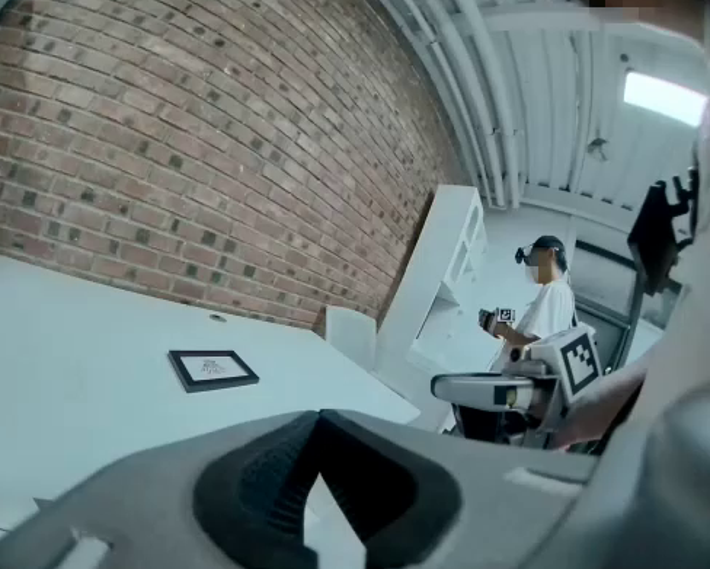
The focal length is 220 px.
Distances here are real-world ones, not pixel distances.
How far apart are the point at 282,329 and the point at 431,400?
3.031ft

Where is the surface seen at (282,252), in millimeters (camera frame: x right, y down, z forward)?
(-278, -129, 825)

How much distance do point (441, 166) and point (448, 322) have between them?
1272mm

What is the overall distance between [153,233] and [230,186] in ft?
0.916

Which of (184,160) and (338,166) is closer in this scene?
(184,160)

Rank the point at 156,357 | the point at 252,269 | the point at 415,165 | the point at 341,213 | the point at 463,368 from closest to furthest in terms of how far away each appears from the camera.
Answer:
1. the point at 156,357
2. the point at 252,269
3. the point at 341,213
4. the point at 415,165
5. the point at 463,368

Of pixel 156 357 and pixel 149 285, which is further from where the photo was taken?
pixel 149 285

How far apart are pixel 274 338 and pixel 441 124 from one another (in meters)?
1.830

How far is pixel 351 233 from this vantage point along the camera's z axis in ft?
3.520

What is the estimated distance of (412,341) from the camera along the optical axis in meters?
1.272

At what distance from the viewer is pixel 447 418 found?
107.8 centimetres

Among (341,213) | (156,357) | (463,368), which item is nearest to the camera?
(156,357)

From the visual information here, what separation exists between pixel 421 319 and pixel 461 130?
165.7cm

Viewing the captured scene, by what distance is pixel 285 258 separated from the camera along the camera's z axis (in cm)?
84.1

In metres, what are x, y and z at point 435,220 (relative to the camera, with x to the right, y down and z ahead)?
(0.534, -0.422, 1.423)

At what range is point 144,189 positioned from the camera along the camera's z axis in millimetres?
422

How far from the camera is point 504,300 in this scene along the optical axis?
2023 millimetres

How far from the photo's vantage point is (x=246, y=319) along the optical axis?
0.740 meters

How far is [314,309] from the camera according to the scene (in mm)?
1039

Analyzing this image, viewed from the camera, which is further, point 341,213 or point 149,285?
point 341,213

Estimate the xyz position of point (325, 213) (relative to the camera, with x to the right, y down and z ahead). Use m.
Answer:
(-0.122, -0.308, 0.921)

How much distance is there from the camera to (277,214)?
0.760 metres

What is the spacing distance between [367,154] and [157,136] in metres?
0.865
